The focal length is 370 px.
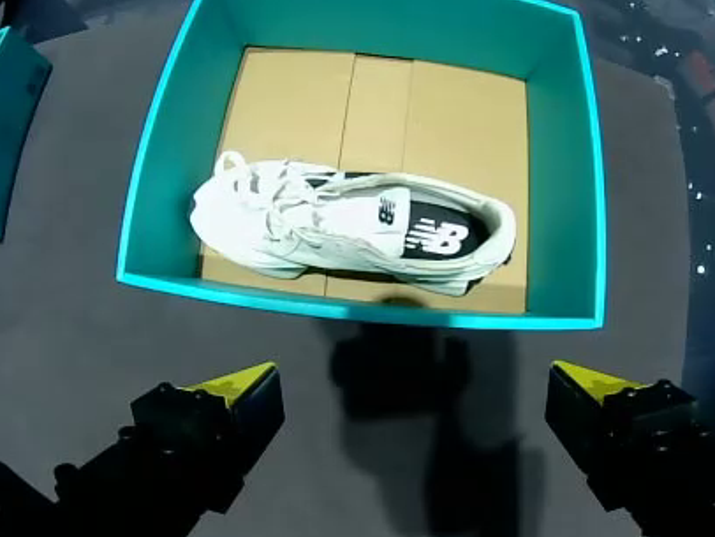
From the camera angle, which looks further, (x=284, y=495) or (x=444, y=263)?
(x=284, y=495)

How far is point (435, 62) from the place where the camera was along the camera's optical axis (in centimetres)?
38.3

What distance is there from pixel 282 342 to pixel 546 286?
0.883 feet

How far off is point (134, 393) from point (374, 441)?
290mm

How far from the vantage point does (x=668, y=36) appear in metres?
0.391

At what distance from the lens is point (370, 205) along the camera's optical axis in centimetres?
28.0

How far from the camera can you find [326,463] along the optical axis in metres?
0.369

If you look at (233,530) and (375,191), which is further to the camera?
(233,530)

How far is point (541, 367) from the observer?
369 millimetres

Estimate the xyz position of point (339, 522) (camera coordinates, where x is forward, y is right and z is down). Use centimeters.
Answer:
(36.4, -3.3, 29.6)

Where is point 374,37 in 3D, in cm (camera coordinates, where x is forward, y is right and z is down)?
(35.5, 1.1, -25.2)

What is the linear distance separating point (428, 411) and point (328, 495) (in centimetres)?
15.4

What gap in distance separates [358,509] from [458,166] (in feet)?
1.325

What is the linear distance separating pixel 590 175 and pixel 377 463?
353mm

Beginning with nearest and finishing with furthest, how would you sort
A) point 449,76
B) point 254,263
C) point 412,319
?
point 412,319
point 254,263
point 449,76

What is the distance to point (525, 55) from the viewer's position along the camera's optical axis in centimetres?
33.2

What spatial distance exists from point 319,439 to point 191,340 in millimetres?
174

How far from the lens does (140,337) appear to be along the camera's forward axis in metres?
0.384

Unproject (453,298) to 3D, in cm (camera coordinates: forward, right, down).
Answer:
(37.3, 9.7, 3.1)

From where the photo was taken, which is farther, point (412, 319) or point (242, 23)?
point (242, 23)

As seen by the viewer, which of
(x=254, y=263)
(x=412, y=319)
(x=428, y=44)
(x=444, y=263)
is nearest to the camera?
(x=412, y=319)

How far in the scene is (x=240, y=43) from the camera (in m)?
0.380

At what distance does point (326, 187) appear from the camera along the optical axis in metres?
0.287
